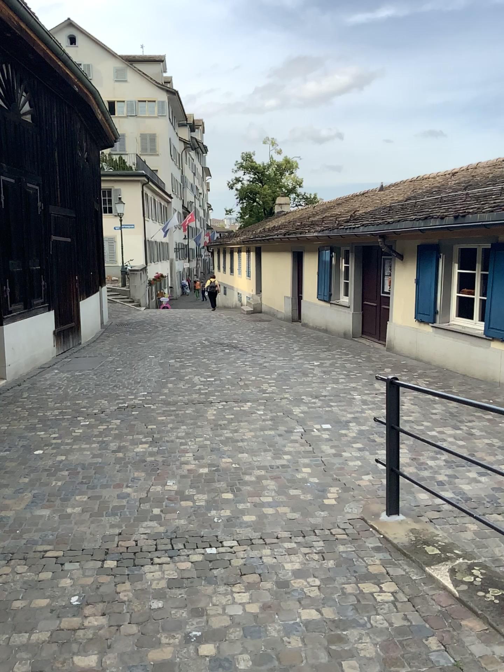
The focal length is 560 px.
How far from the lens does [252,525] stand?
12.4ft

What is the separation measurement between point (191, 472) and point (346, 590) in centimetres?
200

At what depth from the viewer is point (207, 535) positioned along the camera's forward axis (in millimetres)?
3605

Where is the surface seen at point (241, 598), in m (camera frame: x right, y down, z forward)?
(-0.05, 1.38, 2.86)

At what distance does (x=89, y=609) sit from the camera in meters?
2.77

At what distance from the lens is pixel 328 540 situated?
355 centimetres

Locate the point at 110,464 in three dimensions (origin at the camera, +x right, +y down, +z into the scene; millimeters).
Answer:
(-1206, 1166, 4789)

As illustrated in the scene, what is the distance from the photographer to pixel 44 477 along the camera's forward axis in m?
4.51

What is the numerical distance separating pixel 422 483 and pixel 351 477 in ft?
1.87

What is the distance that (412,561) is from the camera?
10.7ft

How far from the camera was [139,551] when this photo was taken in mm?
3379

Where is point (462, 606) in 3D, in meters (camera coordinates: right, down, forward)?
(1.05, 1.39, 2.79)

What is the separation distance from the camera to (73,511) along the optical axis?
3.91m

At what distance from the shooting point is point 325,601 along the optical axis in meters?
2.84
